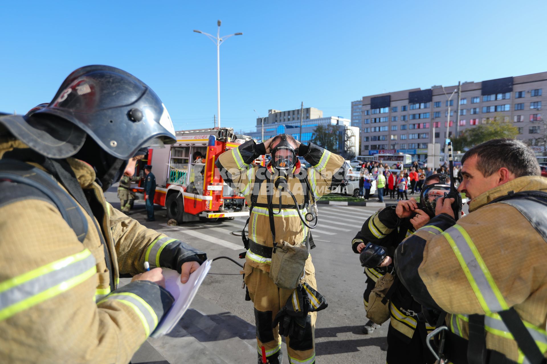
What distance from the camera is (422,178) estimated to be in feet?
60.3

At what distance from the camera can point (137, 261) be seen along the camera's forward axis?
1.68 m

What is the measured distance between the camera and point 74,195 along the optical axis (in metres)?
1.14

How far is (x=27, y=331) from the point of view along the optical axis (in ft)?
2.46

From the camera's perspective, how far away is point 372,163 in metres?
26.0

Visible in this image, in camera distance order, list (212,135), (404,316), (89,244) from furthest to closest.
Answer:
(212,135) > (404,316) > (89,244)

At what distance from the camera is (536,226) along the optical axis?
3.83ft

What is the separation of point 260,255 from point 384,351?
1753 mm

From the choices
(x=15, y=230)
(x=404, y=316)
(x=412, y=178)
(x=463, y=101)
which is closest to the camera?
(x=15, y=230)

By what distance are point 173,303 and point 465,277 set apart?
1.18m

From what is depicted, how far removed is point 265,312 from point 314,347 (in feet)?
1.74

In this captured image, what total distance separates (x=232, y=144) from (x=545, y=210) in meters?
7.77

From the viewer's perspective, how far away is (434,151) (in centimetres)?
1117

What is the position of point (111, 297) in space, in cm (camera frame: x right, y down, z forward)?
(-57, 41, 106)

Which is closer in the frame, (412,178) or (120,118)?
(120,118)

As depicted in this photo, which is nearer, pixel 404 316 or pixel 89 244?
pixel 89 244

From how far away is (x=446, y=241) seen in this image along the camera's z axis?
1295mm

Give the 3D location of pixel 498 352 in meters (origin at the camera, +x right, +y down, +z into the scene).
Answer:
(0.93, 0.71, 1.25)

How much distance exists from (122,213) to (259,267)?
1.29m

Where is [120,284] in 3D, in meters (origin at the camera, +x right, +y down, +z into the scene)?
(-2.24, 1.51, 4.43)

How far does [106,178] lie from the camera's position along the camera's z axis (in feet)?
4.66

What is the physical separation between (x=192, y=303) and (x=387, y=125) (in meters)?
78.8
